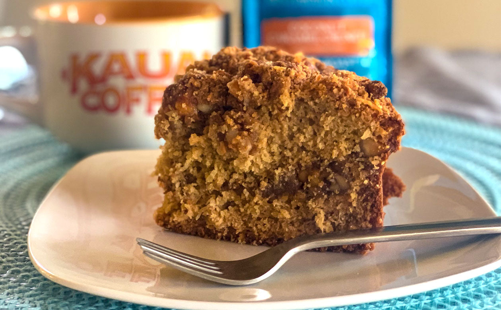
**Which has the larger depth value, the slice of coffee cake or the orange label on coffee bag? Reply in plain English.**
Of the two, the slice of coffee cake and the orange label on coffee bag, the farther is the orange label on coffee bag.

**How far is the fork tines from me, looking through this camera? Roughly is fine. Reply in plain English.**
The fork tines has a depth from the camera of 0.24 m.

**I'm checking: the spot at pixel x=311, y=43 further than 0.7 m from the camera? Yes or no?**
no

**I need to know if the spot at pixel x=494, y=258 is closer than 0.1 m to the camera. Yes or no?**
no

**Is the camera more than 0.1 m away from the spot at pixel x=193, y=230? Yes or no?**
yes

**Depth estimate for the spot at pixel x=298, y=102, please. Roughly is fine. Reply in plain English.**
The z-distance from the camera to the spot at pixel x=298, y=102 is 0.26 m.

